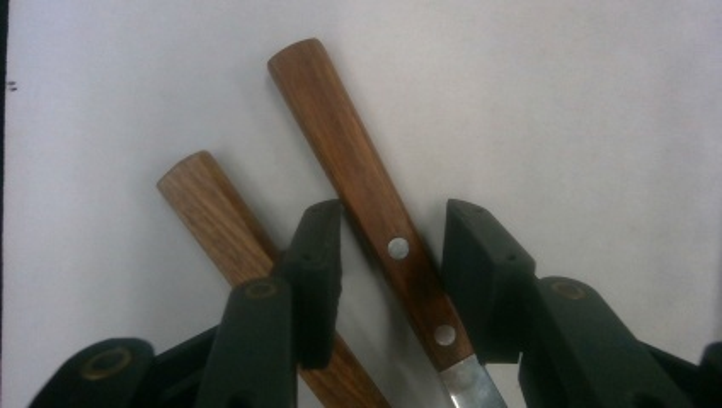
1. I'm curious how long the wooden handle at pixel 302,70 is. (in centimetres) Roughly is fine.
Around 9 cm, longest side.
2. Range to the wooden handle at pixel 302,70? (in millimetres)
100 mm or so.
